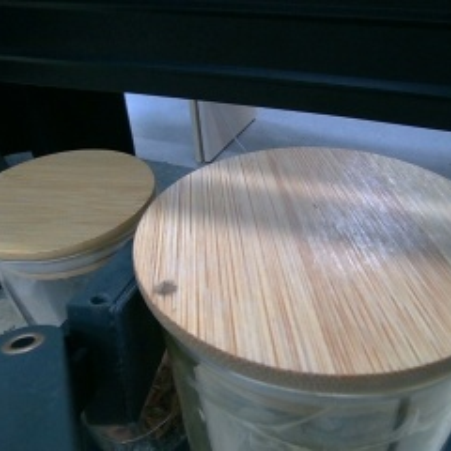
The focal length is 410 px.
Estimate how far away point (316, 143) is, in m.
1.986
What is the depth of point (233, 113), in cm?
192.4
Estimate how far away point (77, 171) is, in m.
0.162
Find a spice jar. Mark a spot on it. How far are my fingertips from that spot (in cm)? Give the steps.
Where the fingertips would meet: pixel (306, 249), depth ≈ 11.2 cm
Spice jar: pixel (49, 218), depth ≈ 13.8 cm
Ahead = object depth - fingertip depth = 13.8 - 11.2 = 2.6 cm
Right of the fingertips ≈ -8.5 cm
Down from the fingertips ≈ -0.9 cm
Distance = √(ahead² + right² + down²) = √(2.6² + (-8.5)² + (-0.9)²) = 8.9 cm
